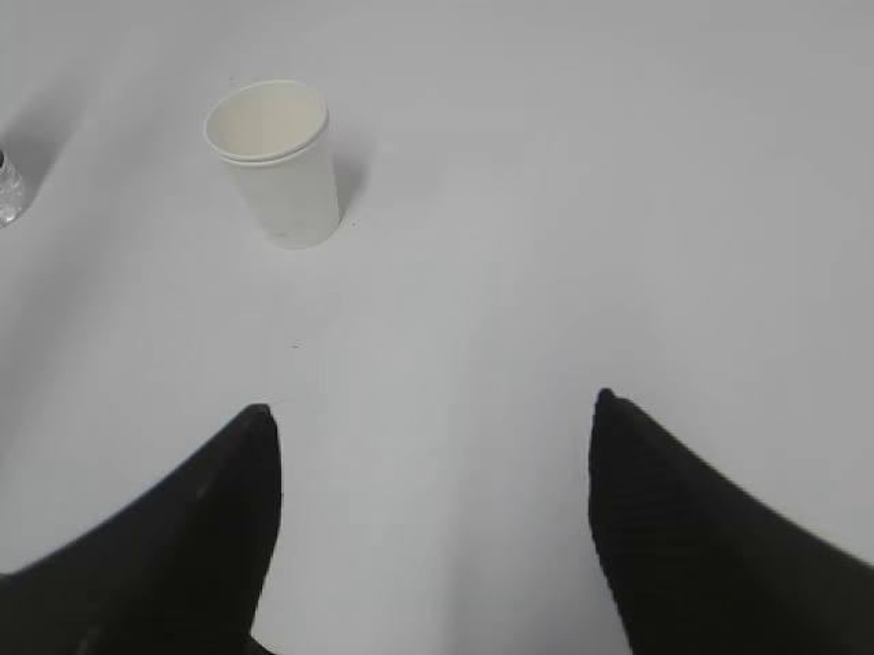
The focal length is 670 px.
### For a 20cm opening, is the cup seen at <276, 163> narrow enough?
yes

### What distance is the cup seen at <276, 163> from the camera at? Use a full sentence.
The z-distance from the camera to the cup seen at <276, 163> is 37.6cm.

